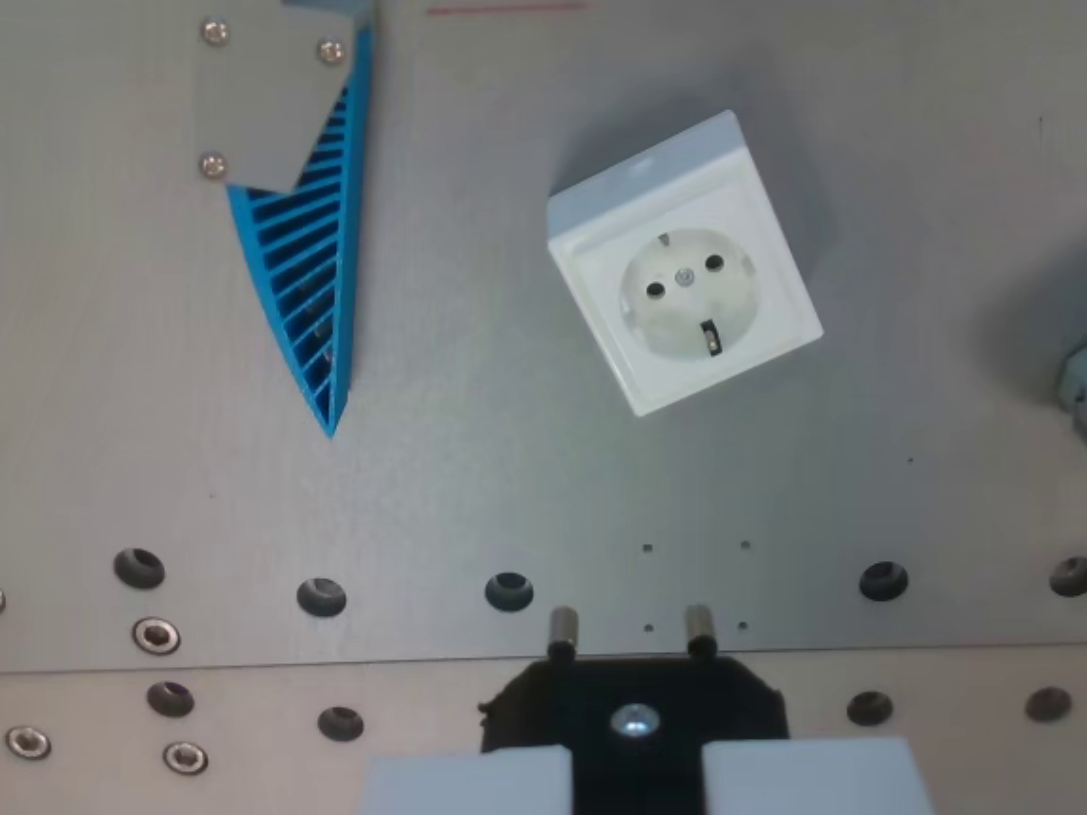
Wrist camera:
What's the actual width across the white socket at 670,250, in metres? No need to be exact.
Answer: 0.06 m
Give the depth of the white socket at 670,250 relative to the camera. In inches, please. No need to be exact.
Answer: 13 in
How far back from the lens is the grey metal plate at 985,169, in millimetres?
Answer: 359 mm
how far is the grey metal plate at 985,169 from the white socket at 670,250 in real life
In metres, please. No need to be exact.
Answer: 0.11 m
